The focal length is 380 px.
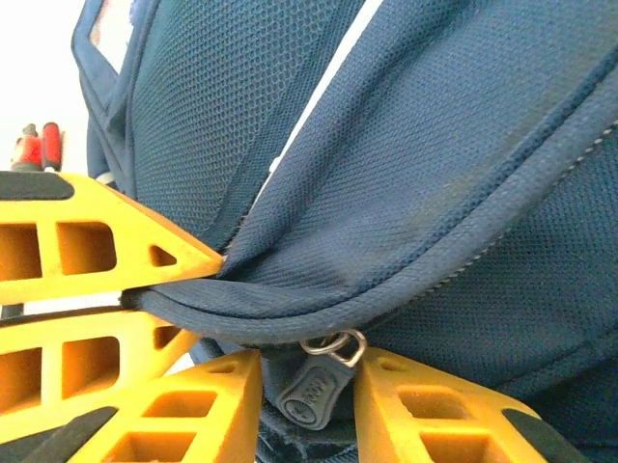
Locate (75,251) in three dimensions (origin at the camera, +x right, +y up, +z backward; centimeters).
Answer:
(-4.8, -0.5, -7.9)

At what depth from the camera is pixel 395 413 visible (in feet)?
0.207

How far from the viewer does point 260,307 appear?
77 mm

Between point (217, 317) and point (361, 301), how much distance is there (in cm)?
2.9

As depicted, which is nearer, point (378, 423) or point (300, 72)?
point (378, 423)

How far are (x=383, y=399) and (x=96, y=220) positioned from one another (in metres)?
0.067

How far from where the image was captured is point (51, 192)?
0.075m

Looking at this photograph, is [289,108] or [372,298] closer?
[372,298]

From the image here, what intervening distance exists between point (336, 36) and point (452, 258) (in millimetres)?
57

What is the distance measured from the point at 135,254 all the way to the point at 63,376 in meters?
0.027

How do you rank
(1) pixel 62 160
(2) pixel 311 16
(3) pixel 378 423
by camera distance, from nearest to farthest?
(3) pixel 378 423, (2) pixel 311 16, (1) pixel 62 160

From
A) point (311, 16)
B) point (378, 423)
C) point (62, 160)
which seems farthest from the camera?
point (62, 160)

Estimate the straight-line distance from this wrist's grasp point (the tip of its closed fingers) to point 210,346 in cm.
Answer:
3.1

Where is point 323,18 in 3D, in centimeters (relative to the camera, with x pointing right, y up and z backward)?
(0.4, 4.9, -8.8)

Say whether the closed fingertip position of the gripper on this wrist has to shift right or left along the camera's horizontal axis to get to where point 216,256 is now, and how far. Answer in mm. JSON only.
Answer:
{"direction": "left", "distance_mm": 23}

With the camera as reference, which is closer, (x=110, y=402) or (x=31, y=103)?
(x=110, y=402)

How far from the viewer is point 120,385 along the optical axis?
0.077m

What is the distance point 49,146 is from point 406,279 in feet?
1.613

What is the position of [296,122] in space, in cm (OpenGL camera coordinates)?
(-0.2, 2.7, -9.7)

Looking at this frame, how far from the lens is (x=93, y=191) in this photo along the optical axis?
79 millimetres

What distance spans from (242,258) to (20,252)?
46mm

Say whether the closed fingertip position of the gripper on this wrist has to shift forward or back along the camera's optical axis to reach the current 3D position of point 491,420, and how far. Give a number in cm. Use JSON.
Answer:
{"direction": "back", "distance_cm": 3.3}

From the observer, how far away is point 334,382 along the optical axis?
0.264ft

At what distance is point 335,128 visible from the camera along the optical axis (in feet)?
0.295

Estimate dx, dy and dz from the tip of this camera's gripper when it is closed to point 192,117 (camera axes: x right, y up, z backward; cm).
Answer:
(-3.3, 6.6, -1.4)

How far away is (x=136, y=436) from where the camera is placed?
0.194 ft

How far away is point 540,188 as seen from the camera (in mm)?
62
